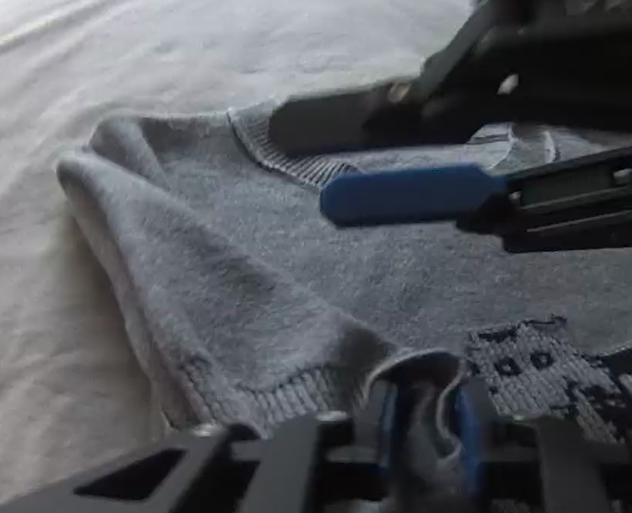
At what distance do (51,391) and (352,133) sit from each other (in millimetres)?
121

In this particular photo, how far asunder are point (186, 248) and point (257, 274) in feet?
0.094

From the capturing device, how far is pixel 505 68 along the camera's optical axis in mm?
110

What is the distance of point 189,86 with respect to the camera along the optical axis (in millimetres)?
332

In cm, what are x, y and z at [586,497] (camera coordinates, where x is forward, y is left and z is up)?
(7.1, -3.7, -3.5)

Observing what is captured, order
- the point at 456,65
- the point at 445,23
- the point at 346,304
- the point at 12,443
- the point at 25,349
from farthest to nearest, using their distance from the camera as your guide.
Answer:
the point at 445,23 → the point at 346,304 → the point at 25,349 → the point at 12,443 → the point at 456,65

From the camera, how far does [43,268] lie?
0.203 m

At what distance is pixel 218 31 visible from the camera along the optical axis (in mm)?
404

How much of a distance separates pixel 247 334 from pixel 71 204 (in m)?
0.107

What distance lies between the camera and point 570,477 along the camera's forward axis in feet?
0.249

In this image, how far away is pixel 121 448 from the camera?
15.5 cm

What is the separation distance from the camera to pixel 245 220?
0.790 ft

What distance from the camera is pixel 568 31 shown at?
0.097 metres

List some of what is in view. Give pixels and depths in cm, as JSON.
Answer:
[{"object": "white bedsheet", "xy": [45, 34], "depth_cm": 38.0}, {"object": "grey knitted sweater", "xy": [309, 241], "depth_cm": 23.5}]

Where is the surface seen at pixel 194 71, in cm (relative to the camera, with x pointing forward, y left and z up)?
(34.9, 8.0, 11.6)

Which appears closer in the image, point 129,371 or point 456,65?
point 456,65

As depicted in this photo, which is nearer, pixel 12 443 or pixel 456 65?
pixel 456 65

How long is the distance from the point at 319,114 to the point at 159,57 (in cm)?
25.8
